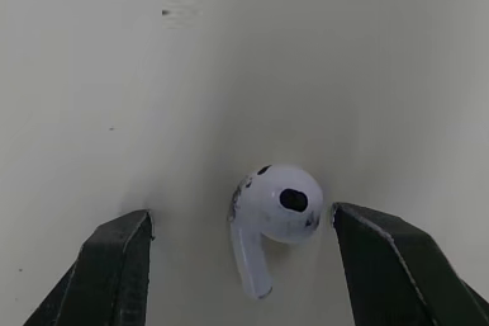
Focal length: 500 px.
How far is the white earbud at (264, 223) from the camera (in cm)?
10.1
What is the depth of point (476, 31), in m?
0.097
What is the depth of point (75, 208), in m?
0.102
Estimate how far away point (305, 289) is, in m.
0.105
